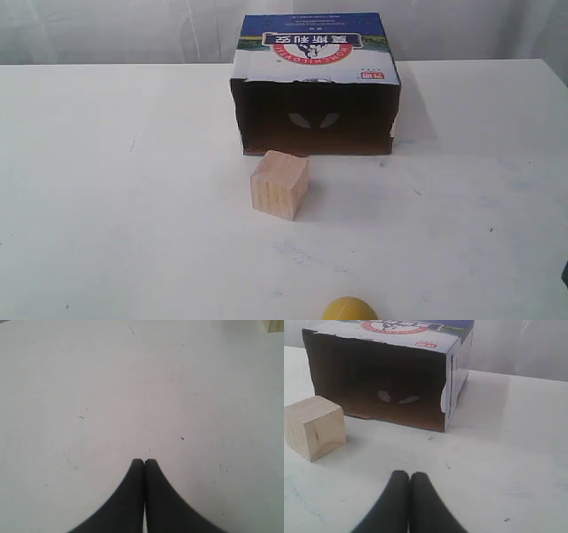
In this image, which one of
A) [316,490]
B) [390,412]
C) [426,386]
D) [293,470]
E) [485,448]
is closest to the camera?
[316,490]

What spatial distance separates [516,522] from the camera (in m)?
0.348

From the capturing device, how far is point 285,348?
83.9cm

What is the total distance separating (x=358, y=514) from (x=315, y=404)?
174 mm

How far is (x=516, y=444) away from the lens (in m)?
0.474

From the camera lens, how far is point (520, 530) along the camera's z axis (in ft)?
1.111

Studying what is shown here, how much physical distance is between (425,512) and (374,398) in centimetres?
51.0

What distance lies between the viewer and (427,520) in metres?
0.084

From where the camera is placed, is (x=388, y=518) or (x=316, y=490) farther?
(x=316, y=490)

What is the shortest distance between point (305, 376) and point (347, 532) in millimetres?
450

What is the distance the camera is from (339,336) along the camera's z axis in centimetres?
46.7

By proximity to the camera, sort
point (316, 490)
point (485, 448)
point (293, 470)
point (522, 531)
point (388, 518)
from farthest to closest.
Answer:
point (485, 448)
point (293, 470)
point (316, 490)
point (522, 531)
point (388, 518)

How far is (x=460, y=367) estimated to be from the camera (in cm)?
54.6

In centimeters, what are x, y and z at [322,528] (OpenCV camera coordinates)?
(-11.0, 10.7, 33.0)

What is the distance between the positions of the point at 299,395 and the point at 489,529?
0.438 meters

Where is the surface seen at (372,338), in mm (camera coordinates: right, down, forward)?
(-81, -134, 465)

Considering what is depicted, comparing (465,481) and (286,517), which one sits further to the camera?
(465,481)

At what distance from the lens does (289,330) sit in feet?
2.979

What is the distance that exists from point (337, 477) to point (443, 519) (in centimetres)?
33.7

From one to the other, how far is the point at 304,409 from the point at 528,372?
553 mm

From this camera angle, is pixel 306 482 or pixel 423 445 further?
pixel 423 445

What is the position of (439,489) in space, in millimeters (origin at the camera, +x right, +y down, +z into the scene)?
(16, 77, 386)

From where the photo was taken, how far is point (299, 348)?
33.30 inches
